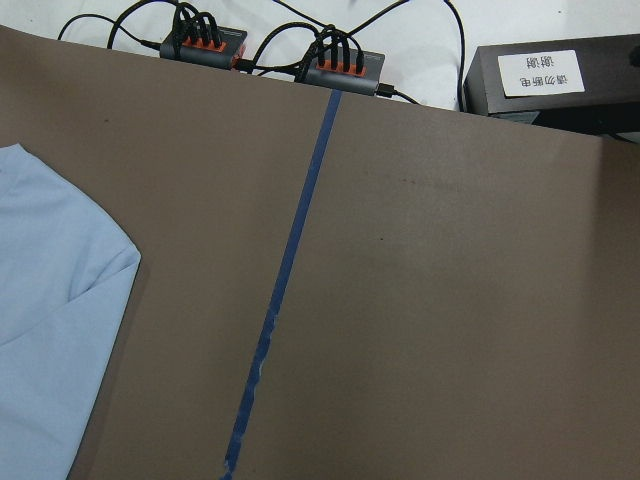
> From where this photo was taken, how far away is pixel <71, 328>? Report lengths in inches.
15.8 inches.
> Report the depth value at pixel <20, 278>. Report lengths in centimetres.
42.3 centimetres.
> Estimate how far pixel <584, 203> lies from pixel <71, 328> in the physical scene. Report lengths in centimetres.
46.0 centimetres.
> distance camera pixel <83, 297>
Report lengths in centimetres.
40.6 centimetres.
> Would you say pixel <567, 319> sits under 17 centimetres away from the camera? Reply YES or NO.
NO.
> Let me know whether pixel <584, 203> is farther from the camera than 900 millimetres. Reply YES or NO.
NO.
